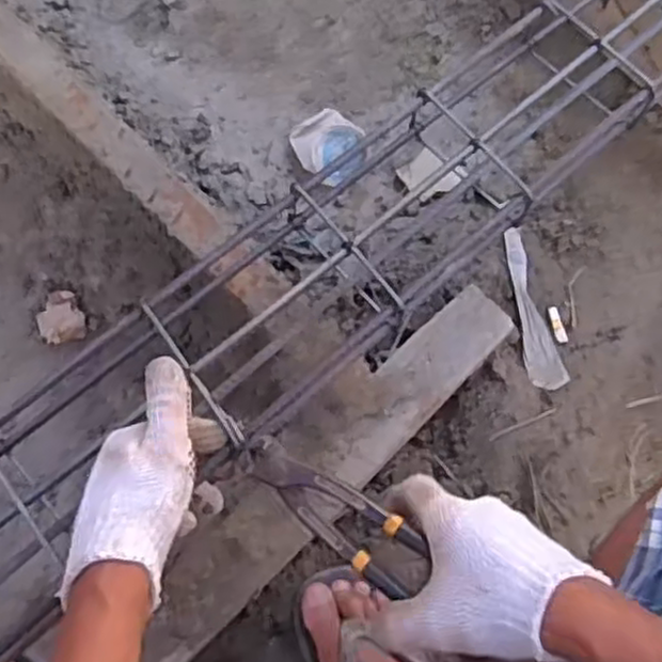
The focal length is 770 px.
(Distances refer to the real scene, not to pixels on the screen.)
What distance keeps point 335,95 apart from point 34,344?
18.41 inches

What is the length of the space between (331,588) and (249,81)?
1.901 feet

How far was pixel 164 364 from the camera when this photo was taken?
0.514 metres

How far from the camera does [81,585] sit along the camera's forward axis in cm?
44.1

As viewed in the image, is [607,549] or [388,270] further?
[388,270]

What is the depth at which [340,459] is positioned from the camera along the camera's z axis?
2.251 feet

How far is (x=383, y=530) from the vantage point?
1.723 ft

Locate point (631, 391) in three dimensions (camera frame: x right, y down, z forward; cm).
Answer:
(31.3, 6.0, 79.2)

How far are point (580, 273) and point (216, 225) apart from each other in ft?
1.323

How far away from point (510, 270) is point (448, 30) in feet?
1.063

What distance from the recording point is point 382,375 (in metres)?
0.709

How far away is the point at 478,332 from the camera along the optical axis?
723 mm

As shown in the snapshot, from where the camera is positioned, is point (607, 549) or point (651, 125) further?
point (651, 125)

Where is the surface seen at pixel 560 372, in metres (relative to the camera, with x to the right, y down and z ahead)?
(0.241, 0.041, 0.801)

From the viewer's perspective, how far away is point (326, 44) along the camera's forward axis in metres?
0.931

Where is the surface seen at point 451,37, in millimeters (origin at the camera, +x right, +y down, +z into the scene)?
(151, -367, 926)

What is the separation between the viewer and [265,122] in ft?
2.963

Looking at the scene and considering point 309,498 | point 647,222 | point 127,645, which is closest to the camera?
point 127,645

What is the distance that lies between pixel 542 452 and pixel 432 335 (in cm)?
17.1

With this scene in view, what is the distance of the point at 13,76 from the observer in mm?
786

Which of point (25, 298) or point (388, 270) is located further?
point (25, 298)

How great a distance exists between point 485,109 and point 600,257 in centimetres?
22.4

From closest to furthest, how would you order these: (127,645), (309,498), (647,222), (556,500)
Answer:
(127,645)
(309,498)
(556,500)
(647,222)
